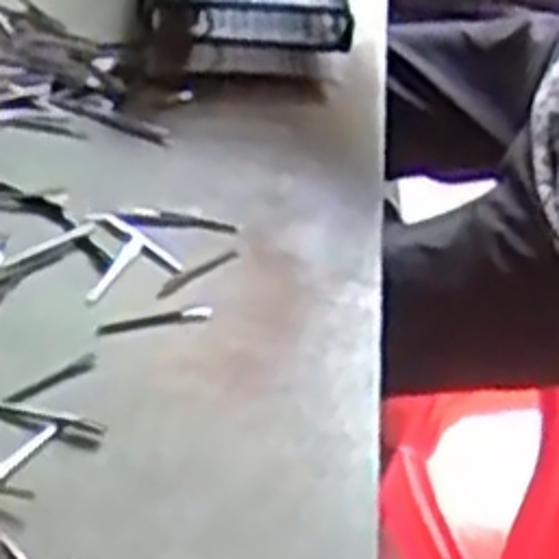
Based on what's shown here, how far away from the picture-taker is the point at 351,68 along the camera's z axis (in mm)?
1071

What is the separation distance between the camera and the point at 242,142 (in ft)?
3.24

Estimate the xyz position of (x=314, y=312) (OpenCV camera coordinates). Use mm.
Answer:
(21, 20, 831)

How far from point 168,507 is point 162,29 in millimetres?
473

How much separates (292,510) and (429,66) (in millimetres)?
702

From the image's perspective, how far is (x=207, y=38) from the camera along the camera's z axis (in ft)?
3.38

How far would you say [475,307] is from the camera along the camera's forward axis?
39.53 inches

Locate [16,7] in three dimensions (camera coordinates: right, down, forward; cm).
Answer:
(-21.7, -22.4, 111.9)

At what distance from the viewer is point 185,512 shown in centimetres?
66.8

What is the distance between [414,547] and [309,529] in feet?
2.34

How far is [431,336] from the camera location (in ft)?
3.40

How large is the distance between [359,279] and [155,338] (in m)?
0.14

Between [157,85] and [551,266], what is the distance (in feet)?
1.04

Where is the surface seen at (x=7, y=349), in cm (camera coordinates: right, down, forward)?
(-15.4, 3.9, 75.7)

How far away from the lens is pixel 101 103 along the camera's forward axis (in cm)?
99.5

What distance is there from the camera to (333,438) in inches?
28.55

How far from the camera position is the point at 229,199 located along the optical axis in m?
0.91
